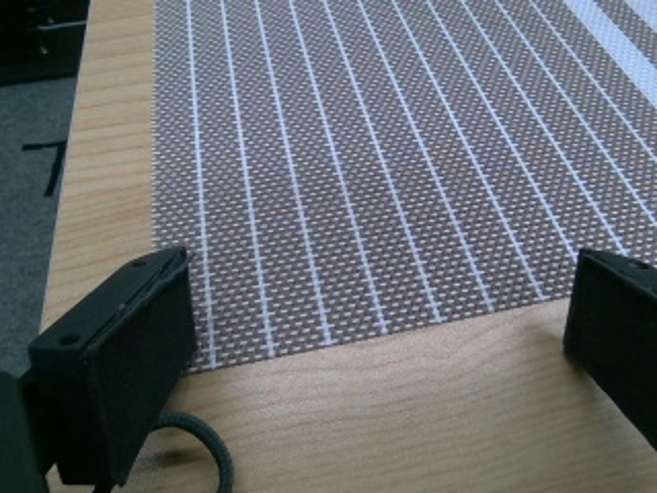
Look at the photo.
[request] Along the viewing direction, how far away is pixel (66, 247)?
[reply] Estimated at 4.6 in.
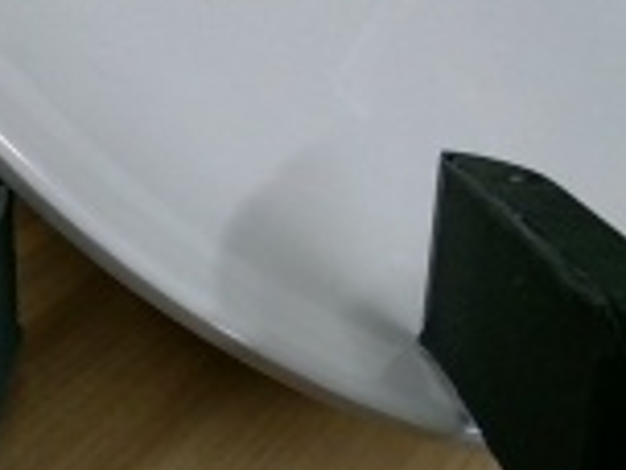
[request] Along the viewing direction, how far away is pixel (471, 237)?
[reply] Estimated at 3.6 in.
